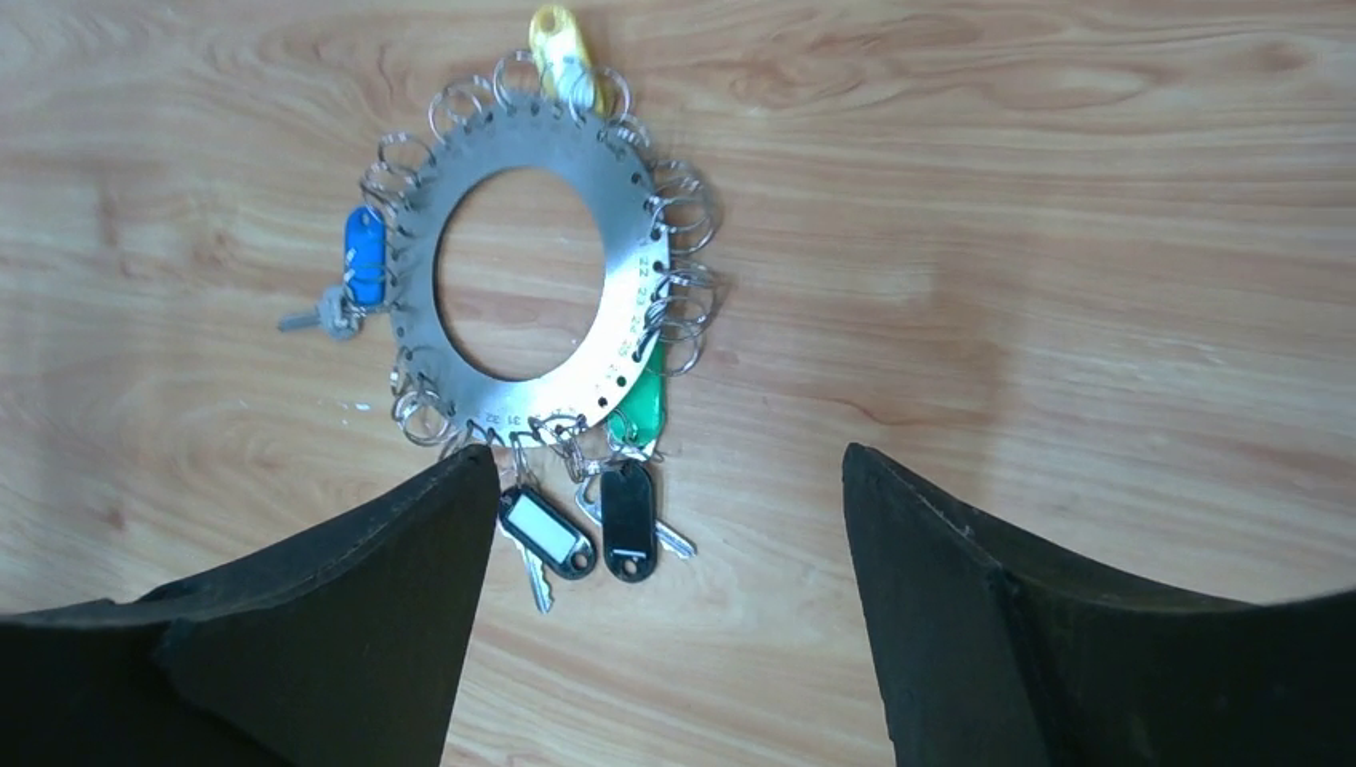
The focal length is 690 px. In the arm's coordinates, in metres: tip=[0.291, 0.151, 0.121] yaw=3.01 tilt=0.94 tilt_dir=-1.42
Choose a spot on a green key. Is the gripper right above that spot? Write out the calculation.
Green key: at (637, 416)
Spot straight below the gripper: (763, 431)
Offset right in the image ≈ -0.047 m
Offset up in the image ≈ 0.006 m
Image right, in the arm's axes = (cos(yaw), sin(yaw)) = (cos(3.01), sin(3.01)) = (-0.991, 0.131)
Image up, in the arm's axes = (-sin(yaw), cos(yaw)) = (-0.131, -0.991)
Move = offset right × image right + offset up × image up = -0.047 × (-0.991, 0.131) + 0.006 × (-0.131, -0.991) = (0.046, -0.012) m
New position = tip + move = (0.291, 0.151) + (0.046, -0.012) = (0.337, 0.139) m
Length of the move = √(0.046² + (-0.012)²) = 0.048 m
Lined up (within 0.02 m)? 0.048 ≥ 0.02, so no
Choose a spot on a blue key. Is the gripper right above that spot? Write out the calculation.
Blue key: at (365, 230)
Spot straight below the gripper: (763, 431)
Offset right in the image ≈ -0.181 m
Offset up in the image ≈ 0.089 m
Image right, in the arm's axes = (cos(yaw), sin(yaw)) = (cos(3.01), sin(3.01)) = (-0.991, 0.131)
Image up, in the arm's axes = (-sin(yaw), cos(yaw)) = (-0.131, -0.991)
Move = offset right × image right + offset up × image up = -0.181 × (-0.991, 0.131) + 0.089 × (-0.131, -0.991) = (0.168, -0.112) m
New position = tip + move = (0.291, 0.151) + (0.168, -0.112) = (0.459, 0.039) m
Length of the move = √(0.168² + (-0.112)²) = 0.202 m
Lined up (within 0.02 m)? 0.202 ≥ 0.02, so no
